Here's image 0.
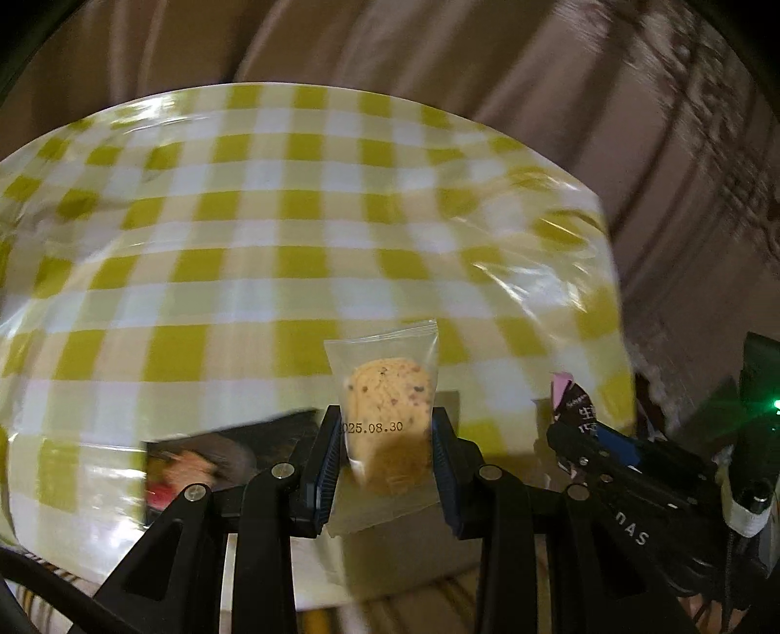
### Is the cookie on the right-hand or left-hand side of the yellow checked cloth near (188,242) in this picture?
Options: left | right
right

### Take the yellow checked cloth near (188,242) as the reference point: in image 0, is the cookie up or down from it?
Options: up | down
down

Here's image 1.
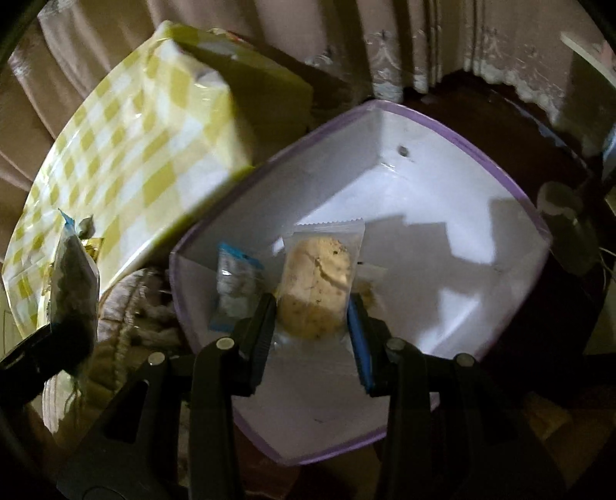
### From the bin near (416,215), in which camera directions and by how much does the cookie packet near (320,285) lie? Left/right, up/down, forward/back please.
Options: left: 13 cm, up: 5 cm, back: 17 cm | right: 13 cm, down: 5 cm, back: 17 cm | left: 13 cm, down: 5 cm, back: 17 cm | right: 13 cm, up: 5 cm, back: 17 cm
left: 13 cm, down: 5 cm, back: 17 cm

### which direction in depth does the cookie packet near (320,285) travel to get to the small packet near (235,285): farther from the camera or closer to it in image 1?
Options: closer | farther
farther

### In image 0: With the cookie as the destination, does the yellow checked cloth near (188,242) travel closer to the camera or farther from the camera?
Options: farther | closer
closer

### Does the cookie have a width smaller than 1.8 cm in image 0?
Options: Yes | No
No

